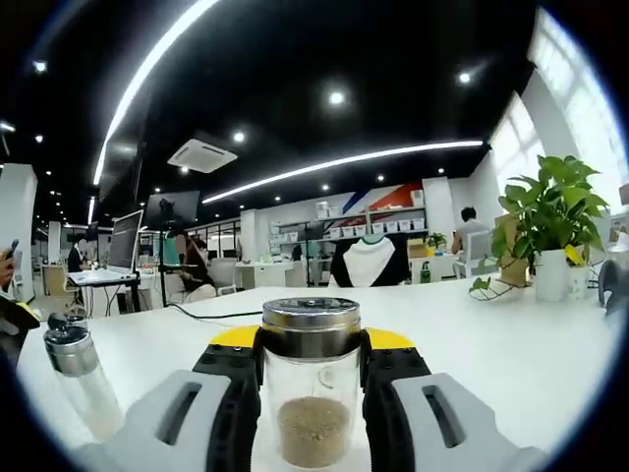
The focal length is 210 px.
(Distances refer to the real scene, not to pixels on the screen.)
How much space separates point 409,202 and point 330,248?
2.380 m

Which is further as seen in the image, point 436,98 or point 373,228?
point 373,228

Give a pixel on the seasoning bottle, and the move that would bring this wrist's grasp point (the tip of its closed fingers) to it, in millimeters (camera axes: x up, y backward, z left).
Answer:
(311, 393), offset (-24, 45, 12)

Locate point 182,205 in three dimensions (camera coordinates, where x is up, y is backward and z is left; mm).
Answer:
(302, -1727, 1269)

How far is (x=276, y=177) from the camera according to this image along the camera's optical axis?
416.7 centimetres

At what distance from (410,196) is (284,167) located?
312.3cm

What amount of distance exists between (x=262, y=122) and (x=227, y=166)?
1549 millimetres

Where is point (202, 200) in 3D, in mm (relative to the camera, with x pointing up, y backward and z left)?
(966, -4991, 2948)

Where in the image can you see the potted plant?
(550, 227)

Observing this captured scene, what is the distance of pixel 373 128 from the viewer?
121.47 inches

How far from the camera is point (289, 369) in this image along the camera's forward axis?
0.288 ft

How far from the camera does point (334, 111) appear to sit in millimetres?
2653

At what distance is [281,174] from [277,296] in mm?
3618

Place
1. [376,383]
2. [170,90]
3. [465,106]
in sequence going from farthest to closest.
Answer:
[465,106], [170,90], [376,383]

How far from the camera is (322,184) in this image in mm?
5348

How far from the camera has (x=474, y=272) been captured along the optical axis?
168.6 centimetres

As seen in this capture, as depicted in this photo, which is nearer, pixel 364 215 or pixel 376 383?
pixel 376 383

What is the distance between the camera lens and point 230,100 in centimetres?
211.6

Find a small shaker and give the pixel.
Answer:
[77, 370]

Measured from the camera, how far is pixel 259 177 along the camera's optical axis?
463.0cm
